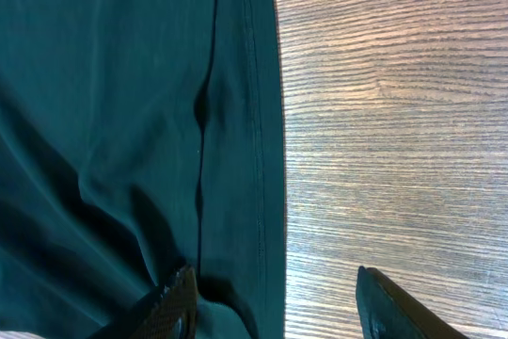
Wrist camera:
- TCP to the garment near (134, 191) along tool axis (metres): 0.127
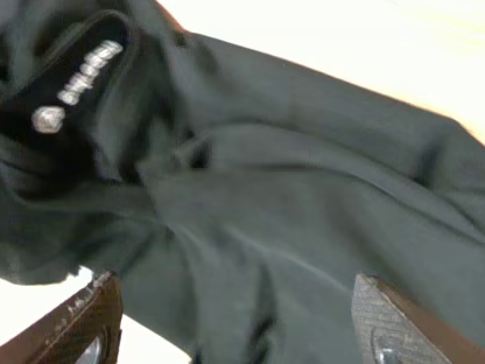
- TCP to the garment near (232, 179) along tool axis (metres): 0.117
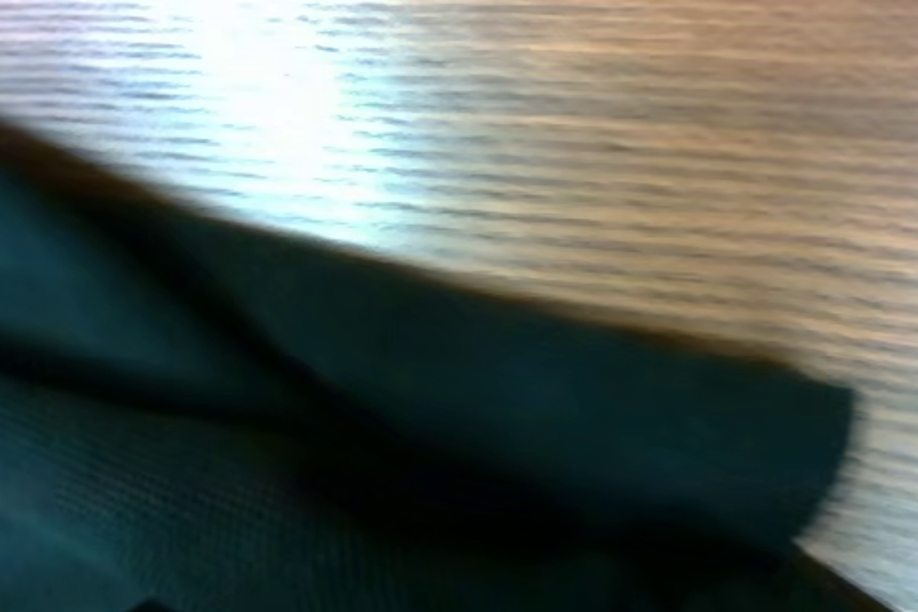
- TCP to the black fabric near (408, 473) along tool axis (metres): 0.013
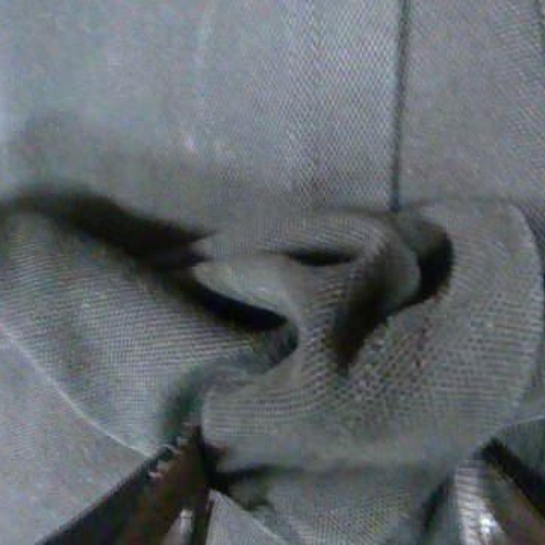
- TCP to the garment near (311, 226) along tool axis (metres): 0.013
